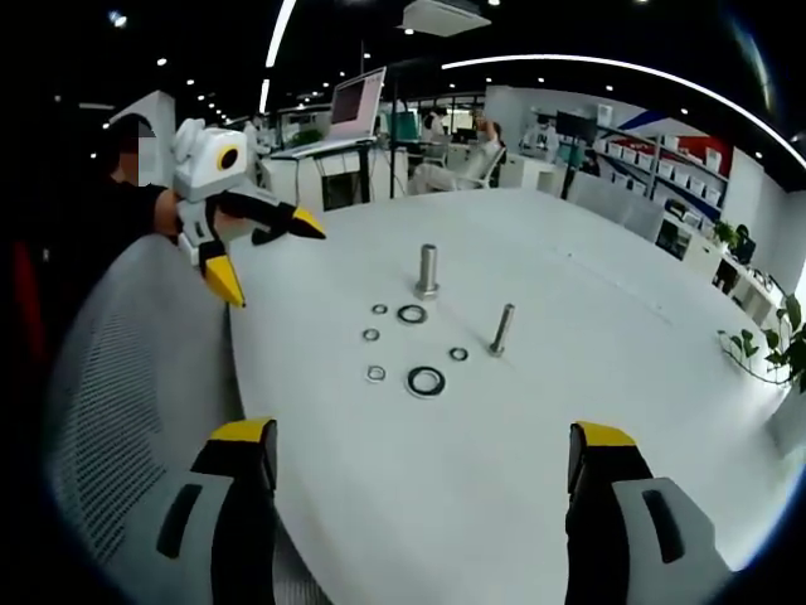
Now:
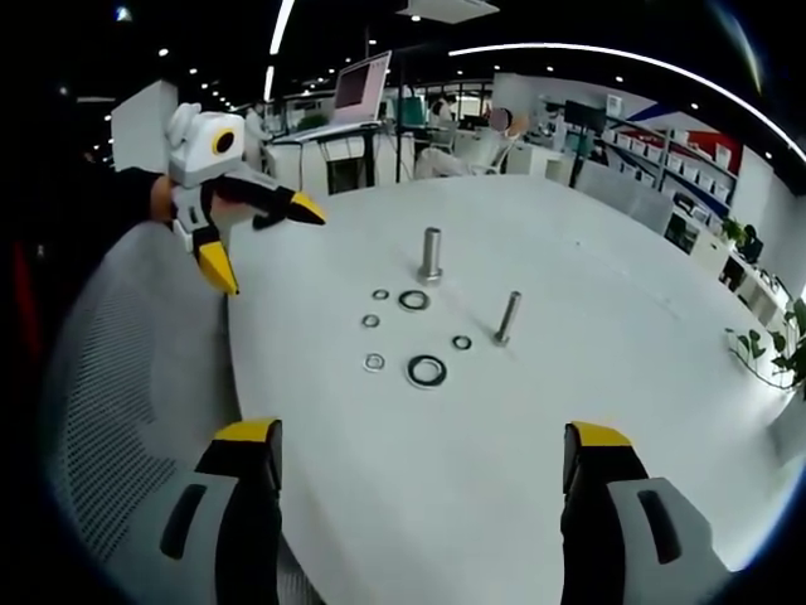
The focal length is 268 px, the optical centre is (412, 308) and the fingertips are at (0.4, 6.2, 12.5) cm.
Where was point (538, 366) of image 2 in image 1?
[533, 374]
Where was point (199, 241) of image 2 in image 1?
[205, 255]
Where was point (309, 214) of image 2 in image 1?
[310, 229]
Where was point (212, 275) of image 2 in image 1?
[218, 288]
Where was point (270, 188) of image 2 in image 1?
[272, 204]
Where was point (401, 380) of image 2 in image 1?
[401, 390]
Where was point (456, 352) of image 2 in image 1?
[453, 363]
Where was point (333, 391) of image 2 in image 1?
[335, 401]
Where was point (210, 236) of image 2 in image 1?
[216, 250]
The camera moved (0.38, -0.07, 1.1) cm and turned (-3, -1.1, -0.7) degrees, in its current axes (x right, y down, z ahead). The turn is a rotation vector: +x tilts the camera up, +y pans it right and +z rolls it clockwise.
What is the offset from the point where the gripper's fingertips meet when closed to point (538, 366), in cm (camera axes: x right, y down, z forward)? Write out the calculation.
Match in image 1: (533, 374)
Lens distortion: small
Corrected for the turn = (533, 374) rotated by (3, 1.1, 0.7) degrees = (537, 361)
Shift in y = 361 − 366 = -5 px, too small to triangulate
Estimated depth ≈ 23.0 cm
Right of the camera ≈ 11.9 cm
Down from the camera ≈ 5.5 cm
Offset = (right, down, depth) − fingertips = (11.9, 5.5, 23.0) − (0.4, 6.2, 12.5) = (11.5, -0.7, 10.5) cm
Would the fingertips close on that exact spot? no
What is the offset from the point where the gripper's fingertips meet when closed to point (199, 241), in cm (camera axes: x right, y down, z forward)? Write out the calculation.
Match in image 1: (205, 255)
Lens distortion: too large to triangulate
Estimated depth ≈ 15.6 cm
Right of the camera ≈ -16.8 cm
Down from the camera ≈ -5.3 cm
Offset = (right, down, depth) − fingertips = (-16.8, -5.3, 15.6) − (0.4, 6.2, 12.5) = (-17.2, -11.5, 3.1) cm
Would the fingertips close on that exact spot? no
